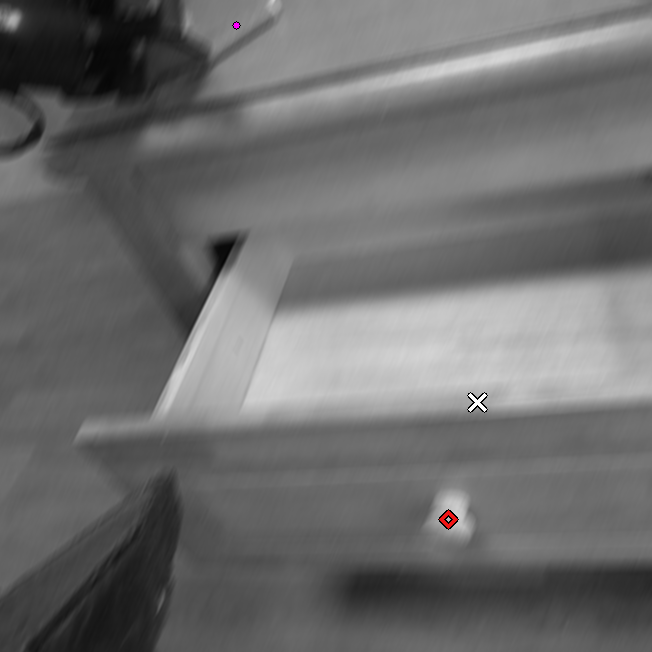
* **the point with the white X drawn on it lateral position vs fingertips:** 3.3 centimetres to the right
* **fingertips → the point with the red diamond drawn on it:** 23.2 centimetres
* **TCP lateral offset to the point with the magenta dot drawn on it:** 10.9 centimetres to the left
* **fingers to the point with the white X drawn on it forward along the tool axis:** 15.5 centimetres
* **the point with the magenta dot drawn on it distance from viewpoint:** 44.6 centimetres
